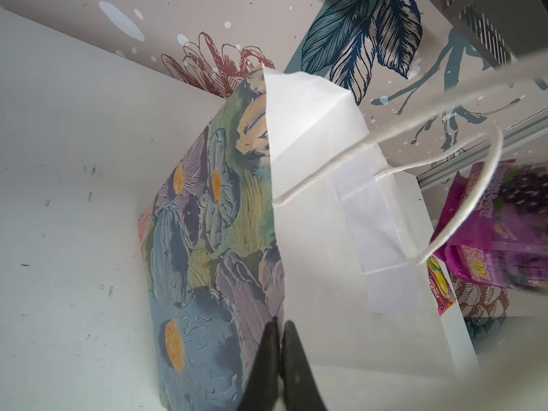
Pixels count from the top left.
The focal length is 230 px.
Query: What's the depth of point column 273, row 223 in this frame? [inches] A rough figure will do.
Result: I'd estimate 4 inches.
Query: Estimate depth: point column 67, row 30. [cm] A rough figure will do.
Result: Estimated at 38 centimeters.
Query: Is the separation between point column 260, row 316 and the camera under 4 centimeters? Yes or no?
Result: no
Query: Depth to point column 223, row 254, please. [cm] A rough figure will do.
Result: 12 centimeters or so.
